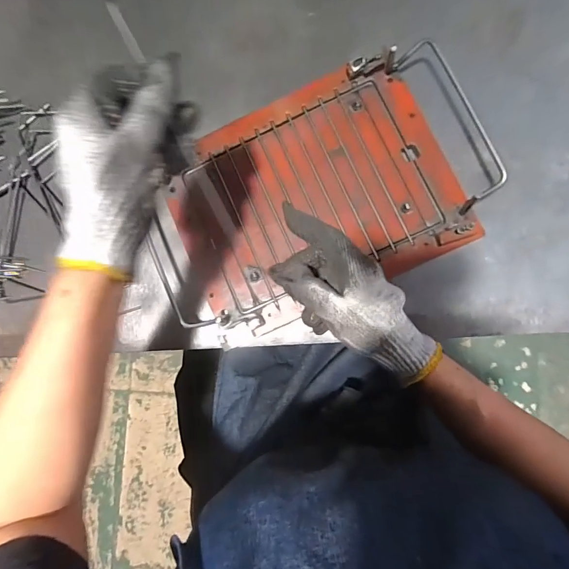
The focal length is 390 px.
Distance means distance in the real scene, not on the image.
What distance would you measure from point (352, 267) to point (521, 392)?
3.196 ft

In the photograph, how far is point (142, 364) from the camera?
1168 millimetres

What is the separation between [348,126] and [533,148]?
0.201m

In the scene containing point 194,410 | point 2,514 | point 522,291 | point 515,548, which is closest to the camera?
point 515,548

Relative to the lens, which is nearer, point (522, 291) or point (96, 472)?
point (522, 291)

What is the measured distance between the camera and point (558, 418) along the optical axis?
102.1 cm

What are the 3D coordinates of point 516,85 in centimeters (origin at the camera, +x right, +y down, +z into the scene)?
(25.7, -22.1, 45.4)

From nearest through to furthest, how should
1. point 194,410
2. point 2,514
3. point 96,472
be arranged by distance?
point 2,514, point 194,410, point 96,472

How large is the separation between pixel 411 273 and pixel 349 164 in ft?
0.460

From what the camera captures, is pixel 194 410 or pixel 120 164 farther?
pixel 194 410

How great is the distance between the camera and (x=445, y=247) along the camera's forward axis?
1.373ft

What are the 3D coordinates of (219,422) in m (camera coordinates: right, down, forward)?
(-0.088, 0.184, 0.504)

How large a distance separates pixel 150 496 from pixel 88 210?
3.729 feet

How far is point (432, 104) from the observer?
461mm

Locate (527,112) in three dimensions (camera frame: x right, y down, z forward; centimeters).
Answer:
(26.6, -18.8, 44.7)

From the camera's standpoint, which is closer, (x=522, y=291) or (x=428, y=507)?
(x=428, y=507)

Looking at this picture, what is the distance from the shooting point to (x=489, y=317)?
0.419 meters

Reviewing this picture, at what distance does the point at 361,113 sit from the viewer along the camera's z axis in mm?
450

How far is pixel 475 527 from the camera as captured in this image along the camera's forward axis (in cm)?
22.0

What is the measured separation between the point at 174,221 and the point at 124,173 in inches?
8.87

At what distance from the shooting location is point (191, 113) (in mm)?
277

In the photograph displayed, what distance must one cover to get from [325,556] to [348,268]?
0.199 meters

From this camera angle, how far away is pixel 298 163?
0.451 m
